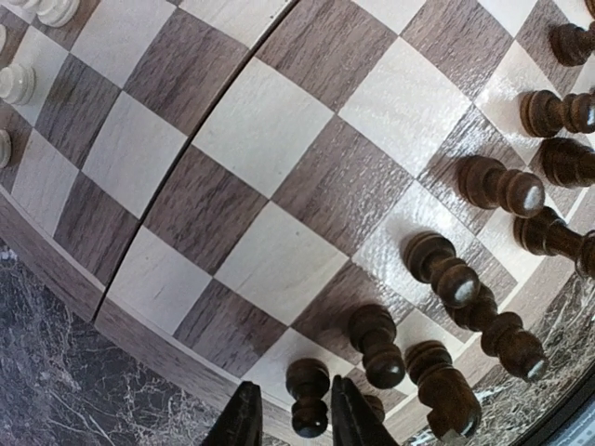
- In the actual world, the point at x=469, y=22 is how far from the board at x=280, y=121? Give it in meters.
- The distance is about 0.068m.
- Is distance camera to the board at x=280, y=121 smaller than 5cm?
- No
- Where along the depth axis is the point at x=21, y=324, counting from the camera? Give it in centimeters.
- Around 14.2cm.
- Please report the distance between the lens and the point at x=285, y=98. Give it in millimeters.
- It's 83mm away.
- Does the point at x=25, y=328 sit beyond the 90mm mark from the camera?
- Yes
